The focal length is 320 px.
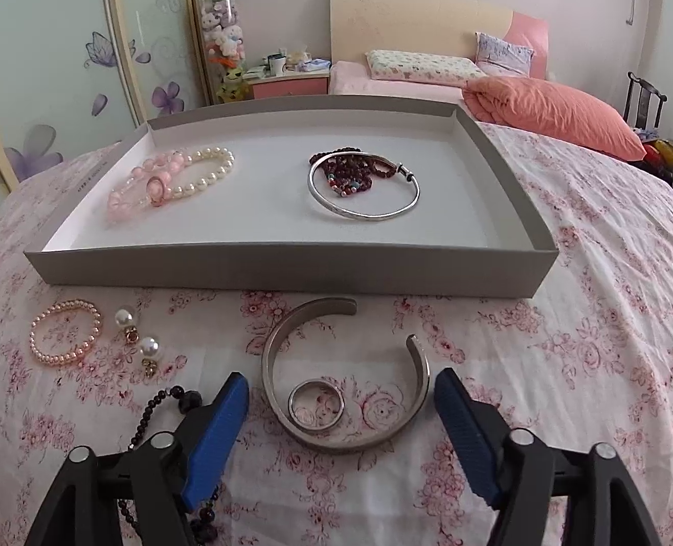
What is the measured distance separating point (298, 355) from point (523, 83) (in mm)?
1284

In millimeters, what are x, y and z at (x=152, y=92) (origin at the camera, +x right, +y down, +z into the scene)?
(-940, -941, 1219)

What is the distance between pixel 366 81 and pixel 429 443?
5.397 ft

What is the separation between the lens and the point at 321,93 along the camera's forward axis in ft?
5.285

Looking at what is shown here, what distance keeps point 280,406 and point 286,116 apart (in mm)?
259

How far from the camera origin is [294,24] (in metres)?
1.532

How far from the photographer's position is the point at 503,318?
13.7 centimetres

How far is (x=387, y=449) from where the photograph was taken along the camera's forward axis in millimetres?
101

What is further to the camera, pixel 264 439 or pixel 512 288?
pixel 512 288

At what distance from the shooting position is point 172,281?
0.148 meters

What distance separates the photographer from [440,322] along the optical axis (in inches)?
5.42

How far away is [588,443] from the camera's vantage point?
0.090 metres

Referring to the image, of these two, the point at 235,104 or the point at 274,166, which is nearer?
the point at 274,166

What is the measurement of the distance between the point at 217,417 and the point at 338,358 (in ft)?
0.193

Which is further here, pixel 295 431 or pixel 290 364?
pixel 290 364

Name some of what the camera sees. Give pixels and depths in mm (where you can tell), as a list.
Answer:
- black bead string (164,407)
- grey tray (292,269): 135 mm
- ring (316,384)
- silver cuff (343,447): 98 mm
- silver bangle (364,213)

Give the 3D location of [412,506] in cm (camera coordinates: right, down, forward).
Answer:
(2.7, 8.1, 8.6)

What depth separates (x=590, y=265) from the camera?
156mm
